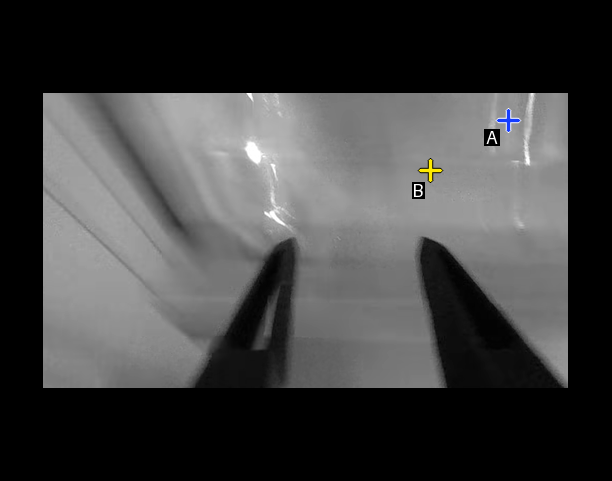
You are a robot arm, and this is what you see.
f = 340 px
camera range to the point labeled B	18.7 cm
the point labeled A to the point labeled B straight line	4.6 cm
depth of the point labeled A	17.0 cm
